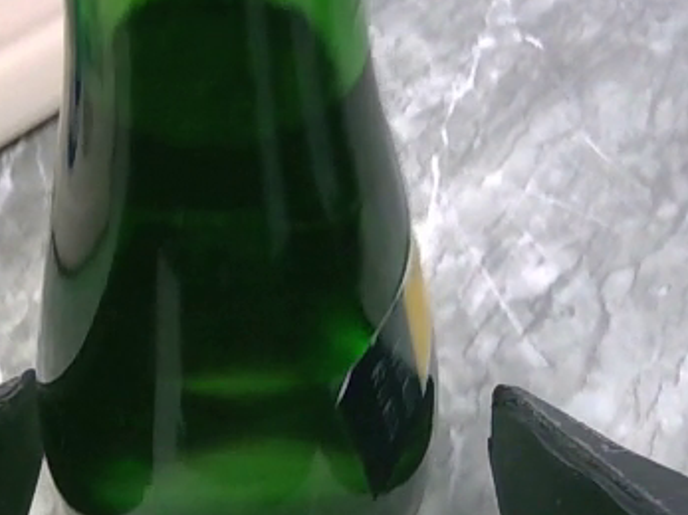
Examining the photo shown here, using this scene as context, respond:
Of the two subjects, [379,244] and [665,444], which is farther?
[665,444]

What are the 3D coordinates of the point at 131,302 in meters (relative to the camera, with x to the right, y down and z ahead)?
(-0.023, 0.005, 0.084)

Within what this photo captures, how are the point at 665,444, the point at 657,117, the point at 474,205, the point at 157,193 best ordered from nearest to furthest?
the point at 157,193, the point at 665,444, the point at 474,205, the point at 657,117

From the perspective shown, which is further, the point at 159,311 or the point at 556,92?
the point at 556,92

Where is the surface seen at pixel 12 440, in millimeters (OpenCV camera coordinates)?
(-57, 31, 128)

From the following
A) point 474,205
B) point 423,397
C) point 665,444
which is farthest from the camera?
point 474,205

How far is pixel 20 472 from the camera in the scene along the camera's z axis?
0.431 feet

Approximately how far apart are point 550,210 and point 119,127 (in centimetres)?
21.8

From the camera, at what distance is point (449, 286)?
0.25m

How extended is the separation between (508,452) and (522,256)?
0.426 ft

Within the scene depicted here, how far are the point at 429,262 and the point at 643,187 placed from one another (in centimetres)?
8.7

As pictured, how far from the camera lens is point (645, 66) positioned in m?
0.32

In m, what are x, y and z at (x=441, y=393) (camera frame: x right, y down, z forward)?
(0.028, 0.039, 0.222)

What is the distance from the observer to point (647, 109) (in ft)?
1.00

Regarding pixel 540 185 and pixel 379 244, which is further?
pixel 540 185

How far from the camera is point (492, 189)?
274 mm

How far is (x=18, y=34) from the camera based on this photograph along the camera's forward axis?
0.27 m

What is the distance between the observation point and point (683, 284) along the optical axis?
0.836 ft

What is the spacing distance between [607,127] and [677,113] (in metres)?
0.03

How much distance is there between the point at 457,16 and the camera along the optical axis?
1.096 feet

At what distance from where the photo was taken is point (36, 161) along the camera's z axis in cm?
26.4

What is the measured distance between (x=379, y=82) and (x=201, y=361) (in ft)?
0.77

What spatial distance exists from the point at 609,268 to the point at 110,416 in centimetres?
19.8
